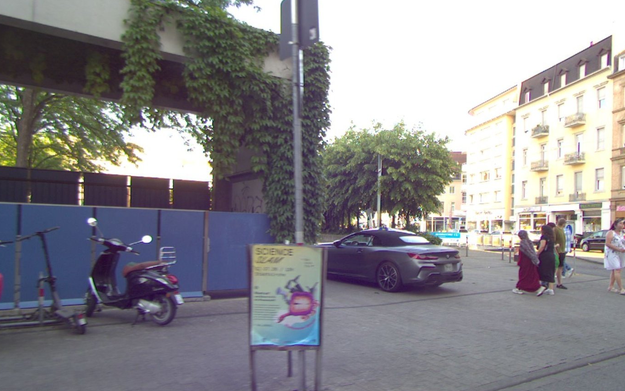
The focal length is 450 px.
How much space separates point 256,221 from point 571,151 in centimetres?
4997

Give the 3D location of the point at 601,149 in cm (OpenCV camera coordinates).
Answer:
(2872, -437, 4466)

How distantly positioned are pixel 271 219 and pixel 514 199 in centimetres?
5711

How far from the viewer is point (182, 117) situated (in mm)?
17952

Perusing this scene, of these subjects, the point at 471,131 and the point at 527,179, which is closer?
the point at 527,179

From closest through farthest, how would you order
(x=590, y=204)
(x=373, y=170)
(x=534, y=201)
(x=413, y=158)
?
(x=413, y=158) < (x=373, y=170) < (x=590, y=204) < (x=534, y=201)

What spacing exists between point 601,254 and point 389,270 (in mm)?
5666

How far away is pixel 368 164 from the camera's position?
2514cm

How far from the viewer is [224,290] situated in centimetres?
905

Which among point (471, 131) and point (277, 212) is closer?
point (277, 212)

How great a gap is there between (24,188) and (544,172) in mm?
54725

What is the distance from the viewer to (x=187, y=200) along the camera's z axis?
39.0ft

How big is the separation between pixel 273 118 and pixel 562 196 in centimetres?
4971

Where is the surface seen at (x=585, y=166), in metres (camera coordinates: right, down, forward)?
(28.37, -2.87, 46.67)

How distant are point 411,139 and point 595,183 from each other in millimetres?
34019

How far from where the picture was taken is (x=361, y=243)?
11078 millimetres

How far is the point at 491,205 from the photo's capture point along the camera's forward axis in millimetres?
64398

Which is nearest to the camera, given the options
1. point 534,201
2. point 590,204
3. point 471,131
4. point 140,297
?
point 140,297

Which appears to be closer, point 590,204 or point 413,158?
point 413,158

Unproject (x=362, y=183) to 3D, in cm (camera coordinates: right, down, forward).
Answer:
(292, -65, 2659)

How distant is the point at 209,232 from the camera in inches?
325

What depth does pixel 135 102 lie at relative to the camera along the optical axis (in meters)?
7.45

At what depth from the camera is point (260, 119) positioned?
856 cm
